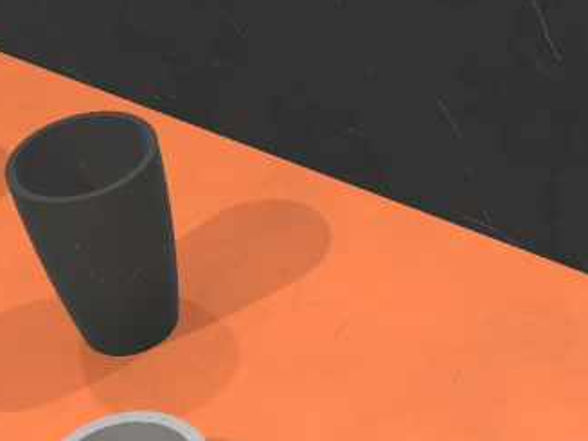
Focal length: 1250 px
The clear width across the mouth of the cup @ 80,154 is 0.05m.
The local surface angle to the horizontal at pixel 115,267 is 85°.
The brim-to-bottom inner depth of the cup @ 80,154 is 0.08m.
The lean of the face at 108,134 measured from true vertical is 1°.
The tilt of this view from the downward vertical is 53°.
